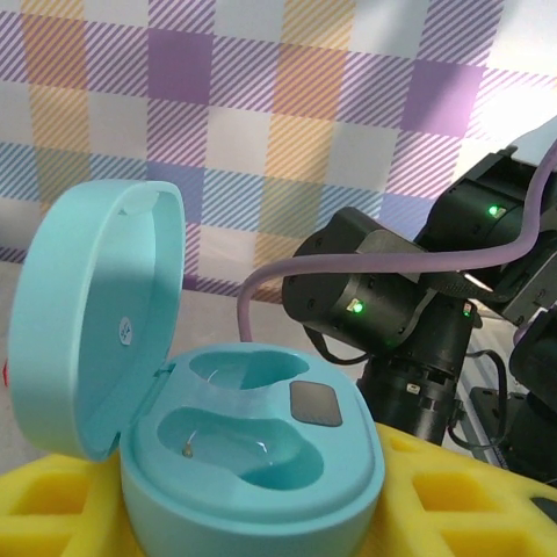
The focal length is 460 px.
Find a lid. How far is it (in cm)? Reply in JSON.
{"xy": [96, 302], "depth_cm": 7.1}
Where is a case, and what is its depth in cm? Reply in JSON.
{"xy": [246, 441], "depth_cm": 7.1}
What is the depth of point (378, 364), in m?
0.281
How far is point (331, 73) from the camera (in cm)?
60.1
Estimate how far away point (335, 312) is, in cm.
23.1
